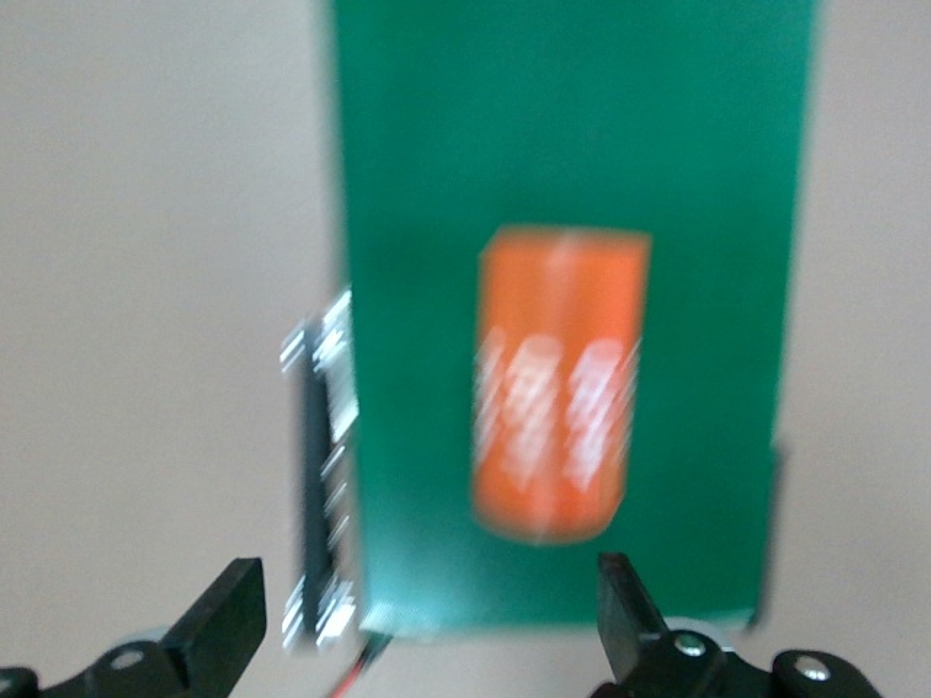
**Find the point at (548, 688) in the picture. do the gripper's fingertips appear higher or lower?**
higher

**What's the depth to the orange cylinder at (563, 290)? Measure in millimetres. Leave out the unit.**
172

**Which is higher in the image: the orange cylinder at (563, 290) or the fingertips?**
the orange cylinder at (563, 290)

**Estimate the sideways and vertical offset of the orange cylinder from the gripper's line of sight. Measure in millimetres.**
right by 39 and up by 81

